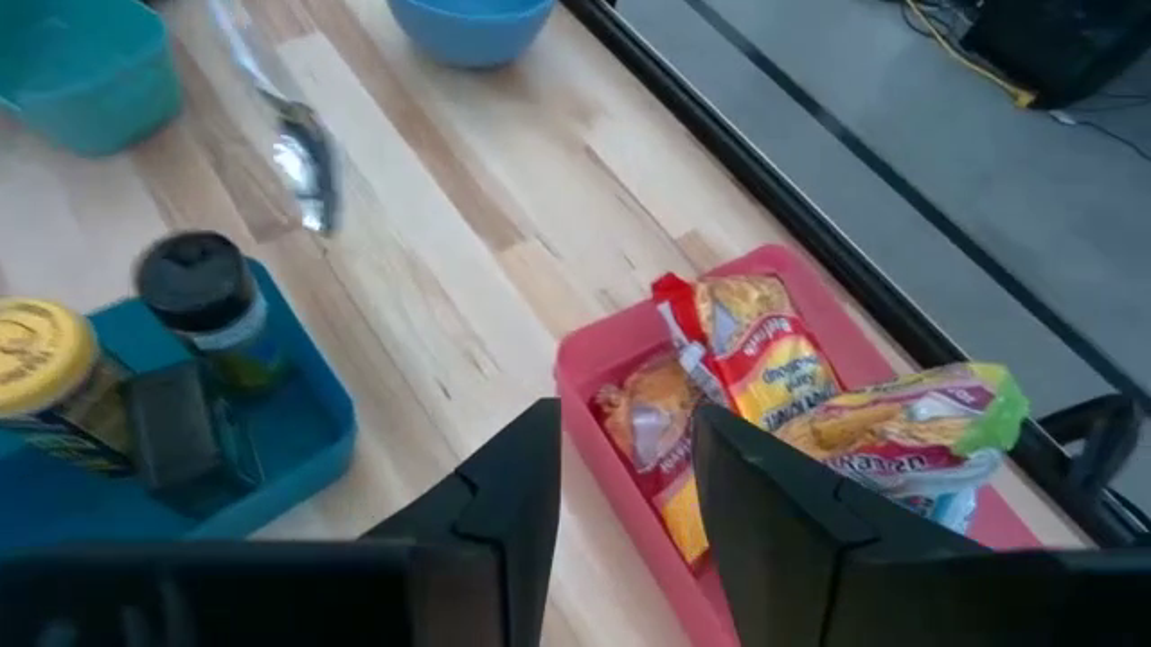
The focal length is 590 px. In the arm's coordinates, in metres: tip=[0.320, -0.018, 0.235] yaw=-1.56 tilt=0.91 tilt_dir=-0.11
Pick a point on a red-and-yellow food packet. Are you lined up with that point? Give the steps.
Red-and-yellow food packet: pixel (729, 313)
Spot straight below the gripper: (523, 591)
Error right in the image ≈ 0.099 m
Error up in the image ≈ 0.134 m
Image right, in the arm's axes = (cos(yaw), sin(yaw)) = (cos(-1.56), sin(-1.56)) = (0.011, -1.000)
Image up, in the arm's axes = (-sin(yaw), cos(yaw)) = (1.000, 0.011)
Move = error right · image right + error up · image up = 0.099 · (0.011, -1.000) + 0.134 · (1.000, 0.011) = (0.135, -0.098) m
New position = tip + move = (0.320, -0.018) + (0.135, -0.098) = (0.455, -0.116) m
Distance to move = √(0.135² + (-0.098)²) = 0.167 m
Lined up (within 0.02 m)? 0.167 ≥ 0.02, so no
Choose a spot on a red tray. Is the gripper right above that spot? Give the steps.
Red tray: pixel (608, 347)
Spot straight below the gripper: (523, 591)
Error right in the image ≈ 0.038 m
Error up in the image ≈ 0.126 m
Image right, in the arm's axes = (cos(yaw), sin(yaw)) = (cos(-1.56), sin(-1.56)) = (0.011, -1.000)
Image up, in the arm's axes = (-sin(yaw), cos(yaw)) = (1.000, 0.011)
Move = error right · image right + error up · image up = 0.038 · (0.011, -1.000) + 0.126 · (1.000, 0.011) = (0.126, -0.037) m
New position = tip + move = (0.320, -0.018) + (0.126, -0.037) = (0.446, -0.055) m
Distance to move = √(0.126² + (-0.037)²) = 0.131 m
Lined up (within 0.02 m)? 0.131 ≥ 0.02, so no
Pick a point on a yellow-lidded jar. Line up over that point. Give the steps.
Yellow-lidded jar: pixel (62, 405)
Spot straight below the gripper: (523, 591)
Error right in the image ≈ -0.199 m
Error up in the image ≈ 0.052 m
Image right, in the arm's axes = (cos(yaw), sin(yaw)) = (cos(-1.56), sin(-1.56)) = (0.011, -1.000)
Image up, in the arm's axes = (-sin(yaw), cos(yaw)) = (1.000, 0.011)
Move = error right · image right + error up · image up = -0.199 · (0.011, -1.000) + 0.052 · (1.000, 0.011) = (0.050, 0.200) m
New position = tip + move = (0.320, -0.018) + (0.050, 0.200) = (0.370, 0.182) m
Distance to move = √(0.050² + 0.200²) = 0.206 m
Already lined up (within 0.02 m)? 0.206 ≥ 0.02, so no
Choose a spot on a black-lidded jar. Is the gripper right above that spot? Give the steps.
Black-lidded jar: pixel (198, 288)
Spot straight below the gripper: (523, 591)
Error right in the image ≈ -0.159 m
Error up in the image ≈ 0.105 m
Image right, in the arm's axes = (cos(yaw), sin(yaw)) = (cos(-1.56), sin(-1.56)) = (0.011, -1.000)
Image up, in the arm's axes = (-sin(yaw), cos(yaw)) = (1.000, 0.011)
Move = error right · image right + error up · image up = -0.159 · (0.011, -1.000) + 0.105 · (1.000, 0.011) = (0.103, 0.160) m
New position = tip + move = (0.320, -0.018) + (0.103, 0.160) = (0.423, 0.142) m
Distance to move = √(0.103² + 0.160²) = 0.190 m
Lined up (within 0.02 m)? 0.190 ≥ 0.02, so no
